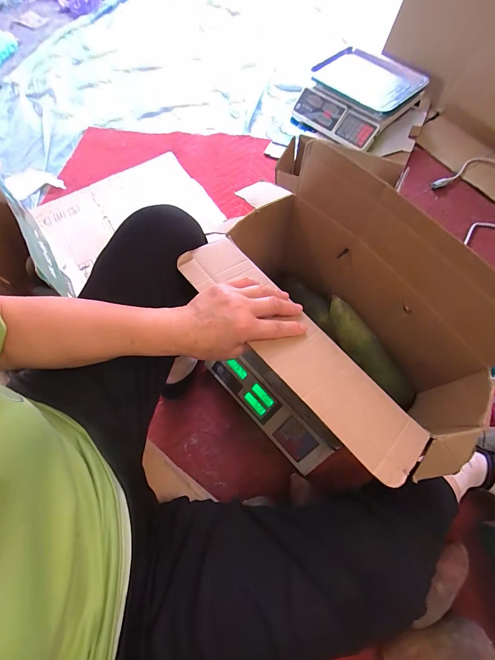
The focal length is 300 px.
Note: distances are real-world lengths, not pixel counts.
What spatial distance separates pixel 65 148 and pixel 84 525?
1330 mm

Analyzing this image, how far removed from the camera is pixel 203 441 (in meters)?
0.670

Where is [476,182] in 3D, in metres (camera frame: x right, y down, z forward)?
(0.771, -0.497, 0.994)

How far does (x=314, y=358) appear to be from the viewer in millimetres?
332

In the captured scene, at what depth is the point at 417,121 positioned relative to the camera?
1.085 meters

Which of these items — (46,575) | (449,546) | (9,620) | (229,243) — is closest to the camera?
(9,620)

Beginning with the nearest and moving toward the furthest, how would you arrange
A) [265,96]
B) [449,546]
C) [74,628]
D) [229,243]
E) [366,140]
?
[74,628]
[229,243]
[449,546]
[366,140]
[265,96]

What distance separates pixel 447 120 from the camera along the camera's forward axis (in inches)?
44.38

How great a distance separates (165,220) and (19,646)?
398 mm

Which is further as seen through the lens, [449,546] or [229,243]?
[449,546]

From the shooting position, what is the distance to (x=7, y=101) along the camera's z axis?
4.003ft

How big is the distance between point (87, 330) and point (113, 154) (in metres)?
1.092

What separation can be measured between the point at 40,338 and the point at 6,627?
22.1cm

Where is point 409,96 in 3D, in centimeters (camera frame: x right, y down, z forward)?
(54.1, -78.0, 98.8)

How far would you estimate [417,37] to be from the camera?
1158mm

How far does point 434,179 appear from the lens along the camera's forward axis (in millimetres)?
953

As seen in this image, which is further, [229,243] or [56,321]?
[229,243]

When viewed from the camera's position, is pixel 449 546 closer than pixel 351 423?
No

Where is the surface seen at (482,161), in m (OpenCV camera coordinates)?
(0.813, -0.584, 1.022)

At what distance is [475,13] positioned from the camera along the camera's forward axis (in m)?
1.140

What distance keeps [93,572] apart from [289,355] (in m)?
0.263

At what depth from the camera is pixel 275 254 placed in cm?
53.0

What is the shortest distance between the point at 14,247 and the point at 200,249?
1.772 ft
